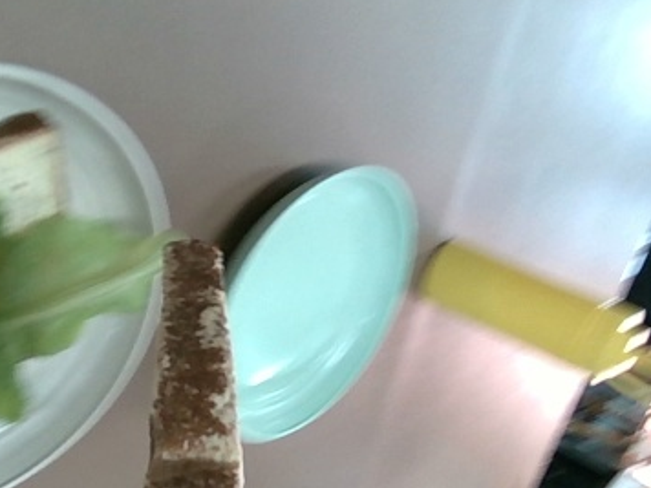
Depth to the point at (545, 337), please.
59.2 cm.
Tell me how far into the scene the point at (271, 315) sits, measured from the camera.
48.2 cm.
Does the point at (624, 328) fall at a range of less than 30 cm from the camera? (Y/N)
N.
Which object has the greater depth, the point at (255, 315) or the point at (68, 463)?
The point at (255, 315).
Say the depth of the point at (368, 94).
48.2 cm.
